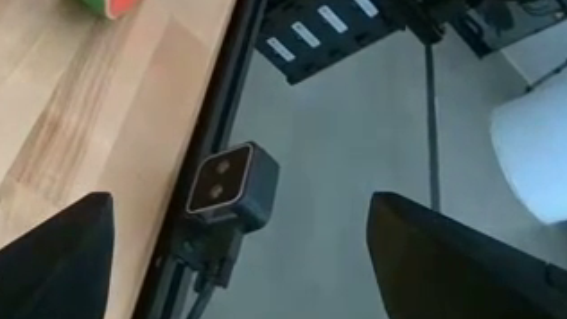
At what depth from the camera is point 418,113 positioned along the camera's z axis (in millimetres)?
3164

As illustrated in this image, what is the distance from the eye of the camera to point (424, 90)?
11.140 feet

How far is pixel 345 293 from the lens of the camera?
197.9 cm

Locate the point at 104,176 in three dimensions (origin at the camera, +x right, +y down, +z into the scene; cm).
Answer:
(-10.3, 1.0, 32.3)

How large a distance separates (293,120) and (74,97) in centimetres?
180.4

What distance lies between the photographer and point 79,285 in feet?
0.267

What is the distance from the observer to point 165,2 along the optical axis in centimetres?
41.9

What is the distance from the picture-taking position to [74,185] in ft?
0.996

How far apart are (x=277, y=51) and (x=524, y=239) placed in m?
3.289

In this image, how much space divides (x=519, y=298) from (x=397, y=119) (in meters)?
2.882

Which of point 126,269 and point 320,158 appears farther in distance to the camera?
point 320,158

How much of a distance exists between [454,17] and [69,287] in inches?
29.81

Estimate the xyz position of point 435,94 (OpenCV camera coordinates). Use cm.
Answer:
(84.6, -38.1, 350.1)

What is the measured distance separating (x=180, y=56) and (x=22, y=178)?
16.8cm

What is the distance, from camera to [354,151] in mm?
2421

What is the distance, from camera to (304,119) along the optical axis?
218.5 centimetres

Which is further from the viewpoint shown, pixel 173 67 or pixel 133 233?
pixel 173 67

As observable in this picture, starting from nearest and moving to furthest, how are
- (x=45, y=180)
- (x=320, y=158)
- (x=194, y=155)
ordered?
(x=45, y=180), (x=194, y=155), (x=320, y=158)

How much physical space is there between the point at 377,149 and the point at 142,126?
2289 millimetres

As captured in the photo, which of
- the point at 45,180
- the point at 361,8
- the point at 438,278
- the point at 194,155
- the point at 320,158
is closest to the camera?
the point at 438,278

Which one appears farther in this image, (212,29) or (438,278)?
(212,29)

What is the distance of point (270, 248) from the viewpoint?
1.746 meters

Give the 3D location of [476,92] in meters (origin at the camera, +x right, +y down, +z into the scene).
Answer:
(1.270, -0.462, 4.159)
